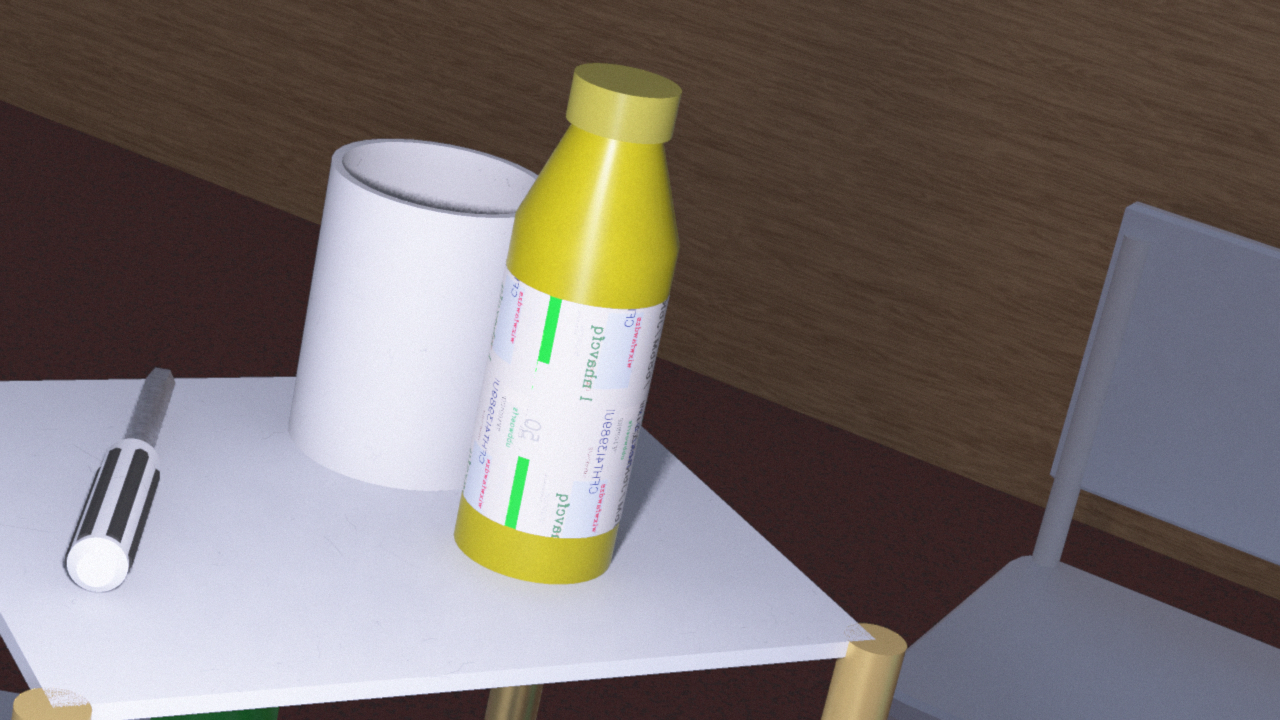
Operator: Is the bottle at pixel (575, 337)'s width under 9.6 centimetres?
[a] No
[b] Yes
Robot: [b] Yes
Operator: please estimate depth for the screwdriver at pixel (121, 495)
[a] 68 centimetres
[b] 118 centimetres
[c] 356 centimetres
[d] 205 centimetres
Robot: [a] 68 centimetres
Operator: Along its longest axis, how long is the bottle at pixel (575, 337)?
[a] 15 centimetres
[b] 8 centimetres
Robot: [a] 15 centimetres
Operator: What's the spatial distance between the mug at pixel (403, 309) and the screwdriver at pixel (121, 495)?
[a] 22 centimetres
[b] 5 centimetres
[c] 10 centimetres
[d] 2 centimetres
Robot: [c] 10 centimetres
